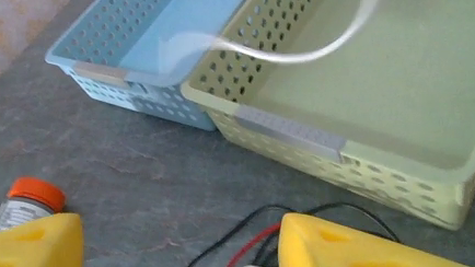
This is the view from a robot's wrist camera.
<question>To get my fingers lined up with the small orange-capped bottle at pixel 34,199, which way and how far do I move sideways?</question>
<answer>About 133 mm to the left.</answer>
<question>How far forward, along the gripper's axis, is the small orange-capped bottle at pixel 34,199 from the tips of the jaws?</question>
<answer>About 229 mm.</answer>
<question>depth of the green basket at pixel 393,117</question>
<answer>That's 336 mm.</answer>
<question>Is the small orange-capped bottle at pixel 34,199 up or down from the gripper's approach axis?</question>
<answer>Move down.</answer>
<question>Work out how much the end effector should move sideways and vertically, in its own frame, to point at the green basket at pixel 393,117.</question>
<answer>Move 168 mm to the right and 106 mm down.</answer>
